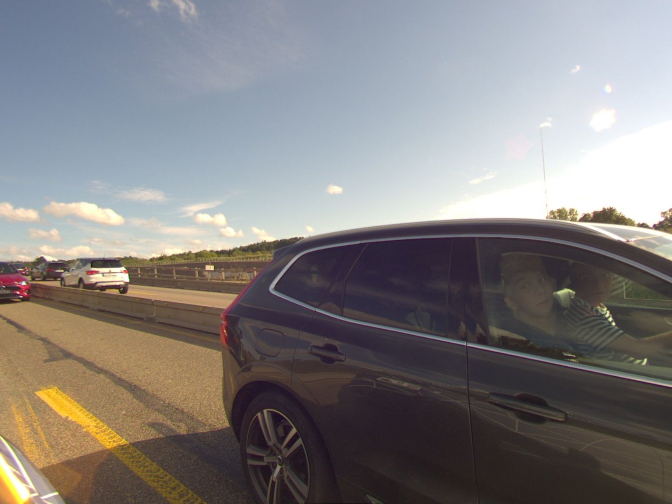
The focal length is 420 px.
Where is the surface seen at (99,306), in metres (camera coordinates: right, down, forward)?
(-6.82, 1.52, 12.32)

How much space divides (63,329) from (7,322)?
2529mm

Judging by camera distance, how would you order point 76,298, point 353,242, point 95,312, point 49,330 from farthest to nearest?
1. point 76,298
2. point 95,312
3. point 49,330
4. point 353,242

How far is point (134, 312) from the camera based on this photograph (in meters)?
10.6

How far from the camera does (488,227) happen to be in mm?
2742

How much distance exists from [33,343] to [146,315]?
8.32 ft

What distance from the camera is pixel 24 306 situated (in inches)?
551

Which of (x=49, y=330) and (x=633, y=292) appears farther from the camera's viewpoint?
(x=49, y=330)

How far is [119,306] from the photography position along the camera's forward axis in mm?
11375

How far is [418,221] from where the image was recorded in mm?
2258

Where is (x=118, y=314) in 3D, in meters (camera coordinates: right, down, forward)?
(-5.71, 1.59, 11.18)

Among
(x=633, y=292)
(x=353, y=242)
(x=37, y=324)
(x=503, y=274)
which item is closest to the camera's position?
(x=503, y=274)

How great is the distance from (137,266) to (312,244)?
16.3m

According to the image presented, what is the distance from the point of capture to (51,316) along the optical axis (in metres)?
11.4

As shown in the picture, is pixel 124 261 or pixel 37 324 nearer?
pixel 37 324

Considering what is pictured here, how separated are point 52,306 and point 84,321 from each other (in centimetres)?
504

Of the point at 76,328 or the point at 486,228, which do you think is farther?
the point at 76,328

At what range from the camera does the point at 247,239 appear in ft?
9.69

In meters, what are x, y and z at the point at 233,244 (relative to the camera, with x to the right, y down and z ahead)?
(-0.73, -0.05, 3.01)

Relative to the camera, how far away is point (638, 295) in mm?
2370

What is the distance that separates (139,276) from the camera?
54.7 feet

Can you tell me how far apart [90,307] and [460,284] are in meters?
12.9

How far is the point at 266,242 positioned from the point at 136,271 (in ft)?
51.0
